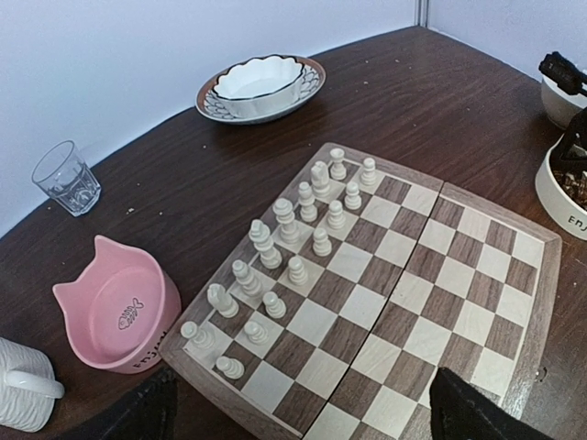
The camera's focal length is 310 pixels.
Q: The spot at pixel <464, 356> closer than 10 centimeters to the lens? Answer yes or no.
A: No
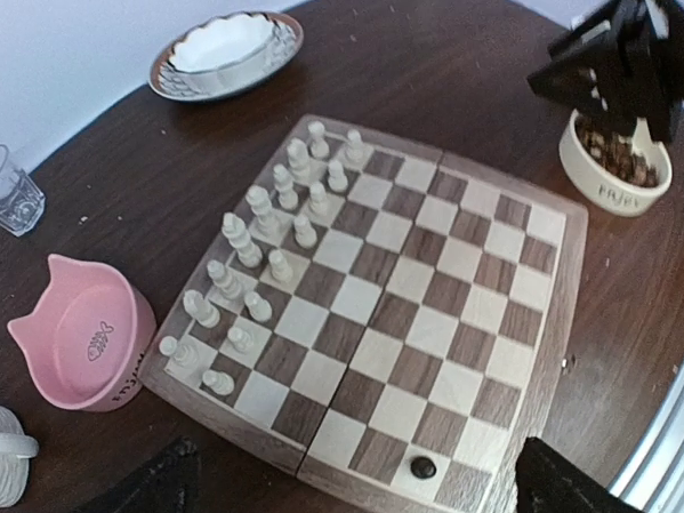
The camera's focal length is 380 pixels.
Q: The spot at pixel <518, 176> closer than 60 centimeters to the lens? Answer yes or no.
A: Yes
